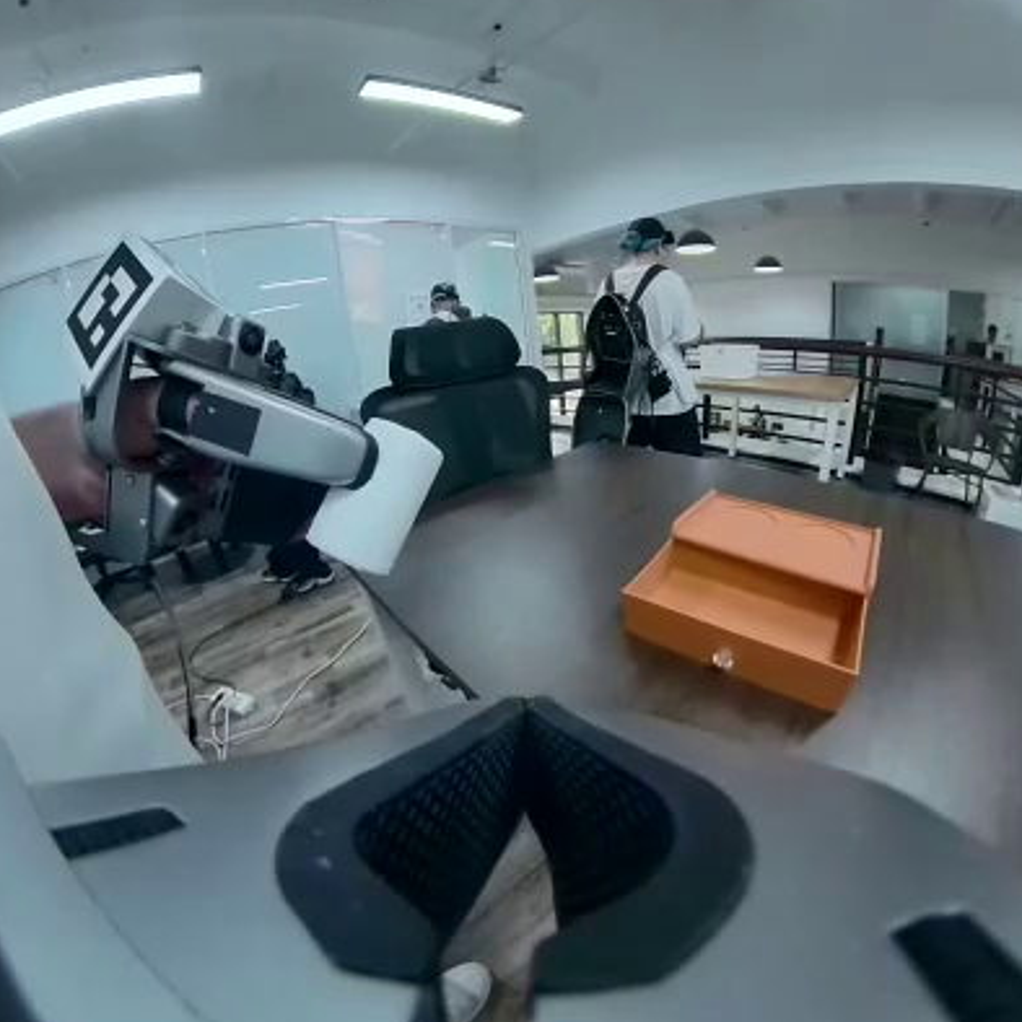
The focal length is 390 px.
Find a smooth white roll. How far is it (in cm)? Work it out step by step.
Location: (377, 499)
Opposite edges: (342, 564), (409, 430)
Size in pixels = √((409 - 342)² + (564 - 430)²) = 150 px
Real size ≈ 6.4 cm
Depth = focal length × real size / size in pixels = 390 × 6.4 / 150 = 16.6 cm
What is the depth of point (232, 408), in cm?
13.2
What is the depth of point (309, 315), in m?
2.958
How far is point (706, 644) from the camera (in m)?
0.373
